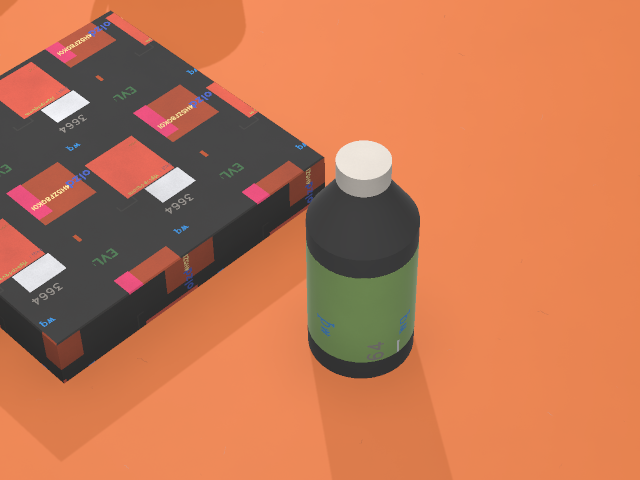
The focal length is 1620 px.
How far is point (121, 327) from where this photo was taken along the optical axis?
3.121 ft

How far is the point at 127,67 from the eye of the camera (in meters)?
1.076

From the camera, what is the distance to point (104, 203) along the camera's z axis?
0.989 meters

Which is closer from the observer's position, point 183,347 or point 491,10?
point 183,347

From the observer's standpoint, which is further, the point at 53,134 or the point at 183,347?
the point at 53,134

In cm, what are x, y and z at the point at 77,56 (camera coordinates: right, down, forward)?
(-16.2, -12.3, 108.4)

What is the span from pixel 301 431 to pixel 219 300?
0.111 metres

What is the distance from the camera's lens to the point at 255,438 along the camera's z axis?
35.91 inches

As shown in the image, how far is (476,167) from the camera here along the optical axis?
3.477 ft

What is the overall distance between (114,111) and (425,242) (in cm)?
21.9

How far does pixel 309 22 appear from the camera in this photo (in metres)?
1.163

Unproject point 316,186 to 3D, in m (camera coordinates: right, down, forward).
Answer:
(-0.002, -0.034, 1.028)

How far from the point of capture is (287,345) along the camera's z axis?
958 millimetres

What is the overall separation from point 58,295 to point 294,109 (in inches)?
9.53

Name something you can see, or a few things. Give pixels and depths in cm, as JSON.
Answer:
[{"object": "bottle", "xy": [362, 266], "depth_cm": 87.0}]

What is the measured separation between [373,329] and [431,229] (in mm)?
133

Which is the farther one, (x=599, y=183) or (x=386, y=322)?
(x=599, y=183)

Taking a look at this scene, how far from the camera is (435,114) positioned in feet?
3.593
